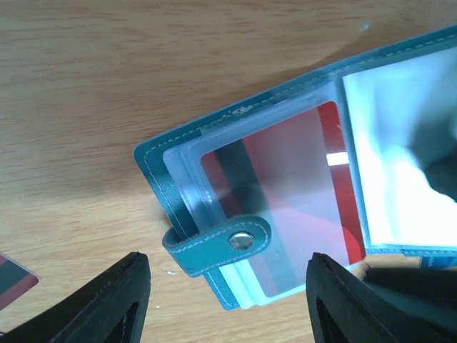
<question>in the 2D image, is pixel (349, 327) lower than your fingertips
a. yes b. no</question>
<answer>a</answer>
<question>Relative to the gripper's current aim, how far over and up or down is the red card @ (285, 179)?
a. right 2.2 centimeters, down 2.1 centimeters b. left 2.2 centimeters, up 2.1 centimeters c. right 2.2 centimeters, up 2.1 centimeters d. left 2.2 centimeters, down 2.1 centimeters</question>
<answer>c</answer>
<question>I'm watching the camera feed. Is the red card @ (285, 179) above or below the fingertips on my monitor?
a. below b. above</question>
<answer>b</answer>
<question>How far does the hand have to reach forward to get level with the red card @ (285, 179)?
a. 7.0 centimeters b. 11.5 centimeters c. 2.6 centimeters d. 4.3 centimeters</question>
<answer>c</answer>
